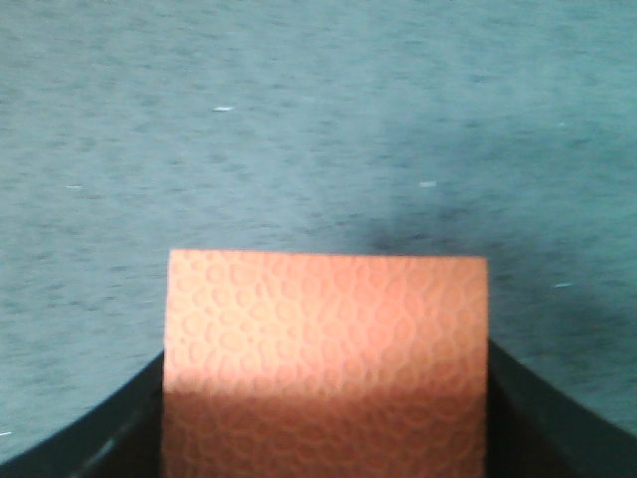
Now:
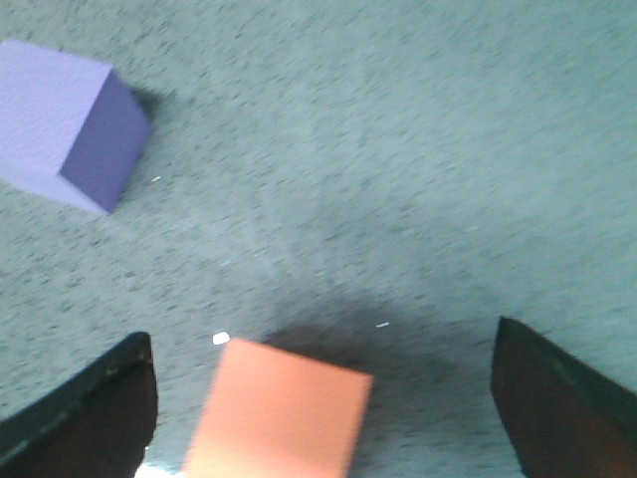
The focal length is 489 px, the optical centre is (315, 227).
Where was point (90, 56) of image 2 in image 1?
out of view
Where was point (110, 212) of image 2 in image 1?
out of view
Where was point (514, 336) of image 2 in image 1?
on the gripper
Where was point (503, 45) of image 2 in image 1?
out of view
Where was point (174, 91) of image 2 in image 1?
out of view
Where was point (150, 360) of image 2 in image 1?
on the gripper
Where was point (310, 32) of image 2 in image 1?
out of view
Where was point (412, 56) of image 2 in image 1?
out of view
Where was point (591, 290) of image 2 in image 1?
[357, 141]
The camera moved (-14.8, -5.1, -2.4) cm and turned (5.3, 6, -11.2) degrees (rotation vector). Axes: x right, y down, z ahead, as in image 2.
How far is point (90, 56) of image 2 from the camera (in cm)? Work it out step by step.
In image 1: out of view, so can't triangulate
Depth by eye ≈ 31.4 cm
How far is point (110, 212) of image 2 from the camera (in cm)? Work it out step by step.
In image 1: out of view, so can't triangulate
Depth by eye ≈ 28.0 cm
